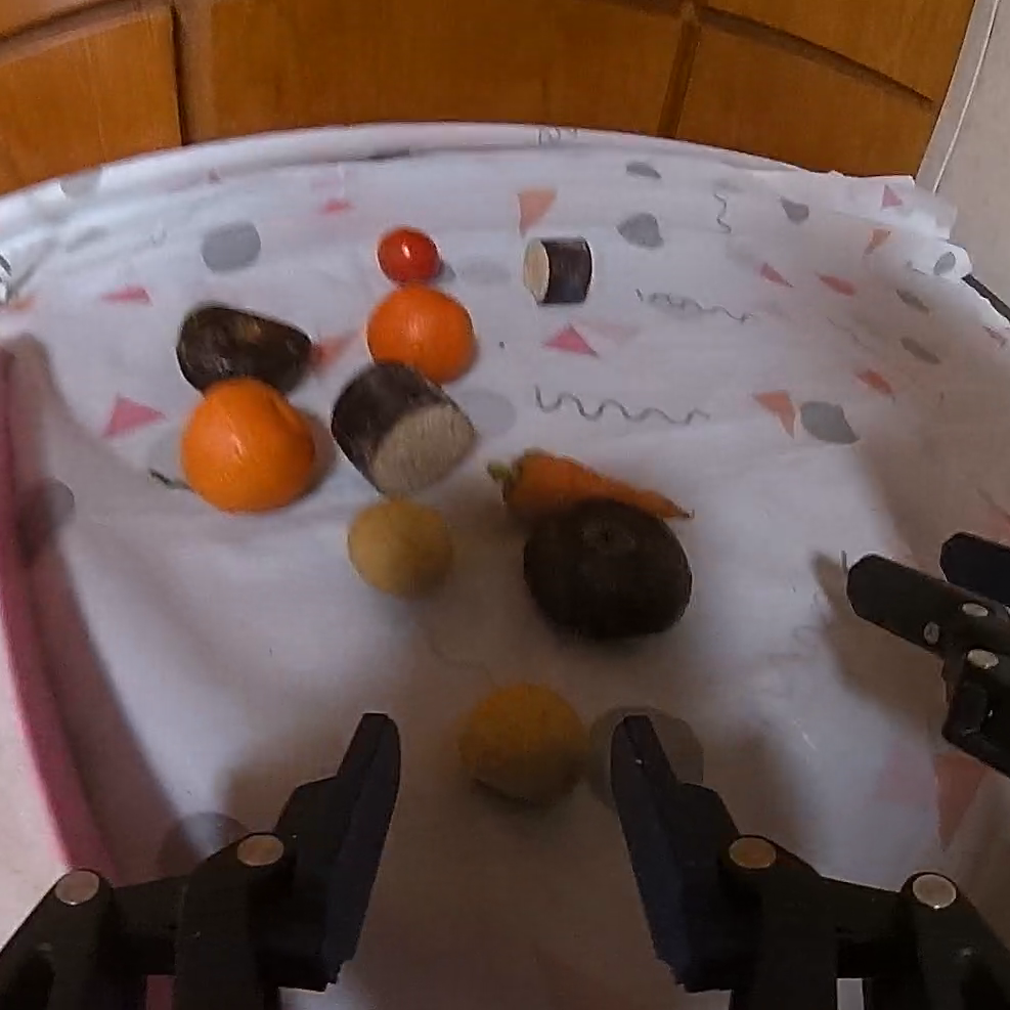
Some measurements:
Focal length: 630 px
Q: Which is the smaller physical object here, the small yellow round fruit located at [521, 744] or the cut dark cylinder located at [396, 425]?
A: the small yellow round fruit
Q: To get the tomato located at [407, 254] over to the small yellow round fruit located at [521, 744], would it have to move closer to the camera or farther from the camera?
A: closer
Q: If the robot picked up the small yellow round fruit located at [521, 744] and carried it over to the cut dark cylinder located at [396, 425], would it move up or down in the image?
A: up
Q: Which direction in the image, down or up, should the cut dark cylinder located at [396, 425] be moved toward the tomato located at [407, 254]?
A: up
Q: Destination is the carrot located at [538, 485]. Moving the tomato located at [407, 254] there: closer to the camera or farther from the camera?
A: closer
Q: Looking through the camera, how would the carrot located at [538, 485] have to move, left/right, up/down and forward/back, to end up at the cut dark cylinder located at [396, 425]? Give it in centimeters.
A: left 3.9 cm; up 1.6 cm; back 0.9 cm
